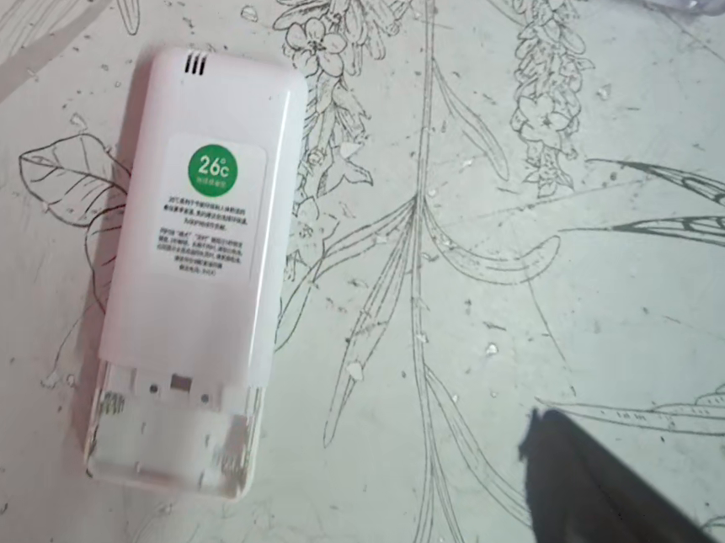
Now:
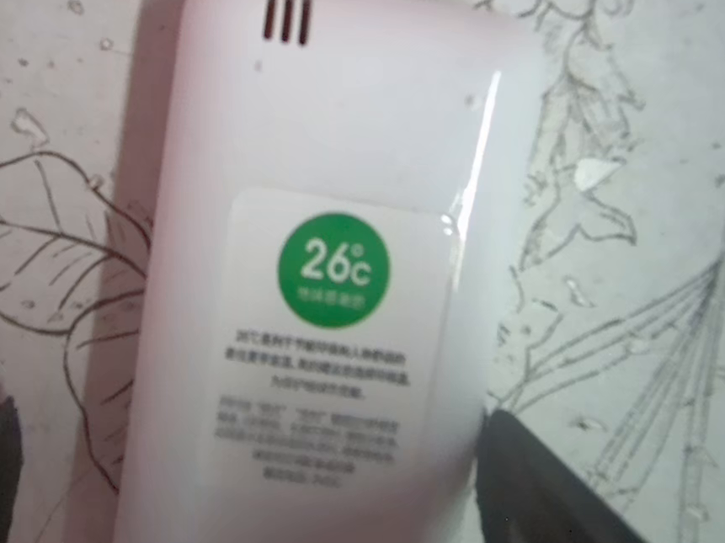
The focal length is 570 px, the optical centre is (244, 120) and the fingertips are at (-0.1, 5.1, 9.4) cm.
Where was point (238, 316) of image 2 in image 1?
[170, 190]
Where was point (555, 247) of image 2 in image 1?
[333, 186]
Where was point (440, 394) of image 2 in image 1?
[261, 229]
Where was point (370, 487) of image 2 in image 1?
[229, 275]
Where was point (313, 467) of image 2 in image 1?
[202, 265]
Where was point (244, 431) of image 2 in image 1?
[170, 246]
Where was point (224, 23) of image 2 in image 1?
[168, 66]
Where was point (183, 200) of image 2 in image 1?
[148, 140]
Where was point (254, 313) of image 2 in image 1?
[177, 188]
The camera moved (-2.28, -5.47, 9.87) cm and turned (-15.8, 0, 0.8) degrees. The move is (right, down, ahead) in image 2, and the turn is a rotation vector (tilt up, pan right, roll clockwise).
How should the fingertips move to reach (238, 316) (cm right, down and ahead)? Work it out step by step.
Same point in image 1: (170, 190)
Lens distortion: small
Without the rotation = (170, 190) rotated by (15.8, 0, -0.8) degrees = (170, 33)
Shift in y = 33 - 316 = -283 px
Pixels from centre = 33 - 120 = -87 px
Depth = (focal length * move down - pixels from centre * move ahead) / shift = (570 * (-5.47) - (-87) * 9.87) / (-283) = (-3117.9 - (-858.69)) / (-283) = -2259.21 / (-283) = 8.0 cm
Right of the camera = (x - centre x) * depth / focal length = (238 - 244) * 8.0 / 570 = -0.1 cm
Down from the camera = (y - centre y) * depth / focal length = (316 - 120) * 8.0 / 570 = 2.8 cm
Offset = (right, down, depth) - fingertips = (-0.1, 2.8, 8.0) - (-0.1, 5.1, 9.4) = (0.0, -2.3, -1.4) cm
Between the fingers? no
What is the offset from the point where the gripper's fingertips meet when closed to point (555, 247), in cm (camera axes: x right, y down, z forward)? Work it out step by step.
Same point in image 1: (333, 186)
Lens distortion: small
Without the rotation = (333, 186) rotated by (15.8, 0, -0.8) degrees = (333, 26)
Shift in x = 333 - 555 = -222 px
Pixels from centre = 333 - 244 = 89 px
Depth = (focal length * move right - pixels from centre * move ahead) / shift = (570 * (-2.28) - 89 * 9.87) / (-222) = (-1299.6 - 878.43) / (-222) = -2178.03 / (-222) = 9.8 cm
Right of the camera = (x - centre x) * depth / focal length = (555 - 244) * 9.8 / 570 = 5.3 cm
Down from the camera = (y - centre y) * depth / focal length = (247 - 120) * 9.8 / 570 = 2.2 cm
Offset = (right, down, depth) - fingertips = (5.3, 2.2, 9.8) - (-0.1, 5.1, 9.4) = (5.4, -2.9, 0.4) cm
Between the fingers? no
